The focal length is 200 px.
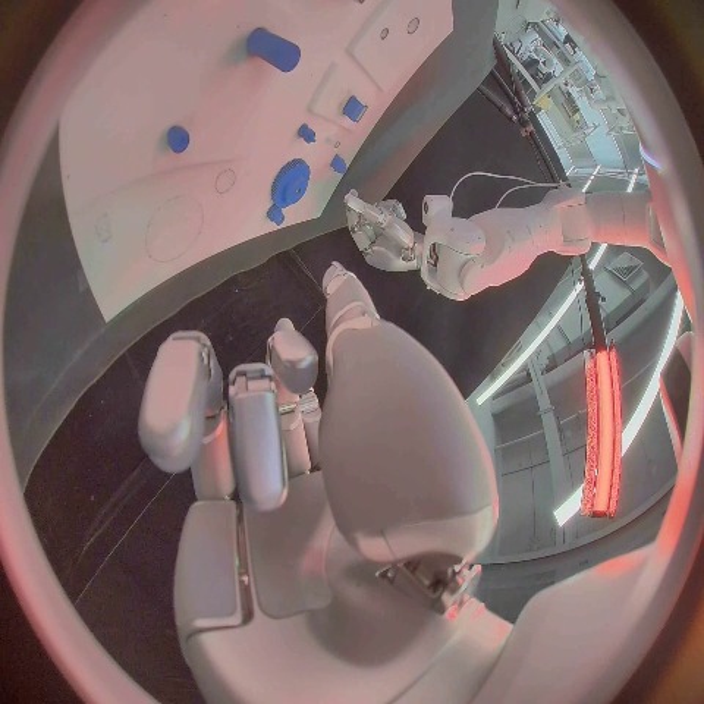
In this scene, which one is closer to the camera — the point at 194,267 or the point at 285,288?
the point at 194,267

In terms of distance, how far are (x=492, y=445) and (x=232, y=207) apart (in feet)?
10.837

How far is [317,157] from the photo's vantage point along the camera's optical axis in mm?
234

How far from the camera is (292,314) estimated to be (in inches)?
34.22

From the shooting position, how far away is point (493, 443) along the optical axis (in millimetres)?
2318

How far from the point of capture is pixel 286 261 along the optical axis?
862 millimetres

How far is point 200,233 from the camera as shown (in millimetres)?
170

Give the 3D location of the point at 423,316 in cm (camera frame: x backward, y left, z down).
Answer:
(-103.0, -42.7, -15.8)

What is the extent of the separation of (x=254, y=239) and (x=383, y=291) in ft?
2.708

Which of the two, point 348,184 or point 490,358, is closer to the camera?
point 348,184

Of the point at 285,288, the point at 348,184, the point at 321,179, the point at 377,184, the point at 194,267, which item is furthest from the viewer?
the point at 285,288

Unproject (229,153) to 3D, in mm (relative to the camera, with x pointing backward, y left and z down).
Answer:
(-119, 99, -136)

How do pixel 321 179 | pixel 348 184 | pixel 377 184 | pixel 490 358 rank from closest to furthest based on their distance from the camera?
pixel 321 179 < pixel 348 184 < pixel 377 184 < pixel 490 358

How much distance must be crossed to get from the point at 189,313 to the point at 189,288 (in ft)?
1.938

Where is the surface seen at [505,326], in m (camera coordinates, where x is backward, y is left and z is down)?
(-0.971, -0.975, -0.126)

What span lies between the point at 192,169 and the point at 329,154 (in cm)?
21.0

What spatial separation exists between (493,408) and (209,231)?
3227 mm

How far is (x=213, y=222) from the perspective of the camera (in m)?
0.176

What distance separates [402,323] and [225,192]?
3.233ft

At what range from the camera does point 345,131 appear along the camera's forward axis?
0.734 ft

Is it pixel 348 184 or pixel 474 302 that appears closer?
pixel 348 184

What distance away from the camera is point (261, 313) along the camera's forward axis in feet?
2.620

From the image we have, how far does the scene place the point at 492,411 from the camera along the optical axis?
7.644 ft
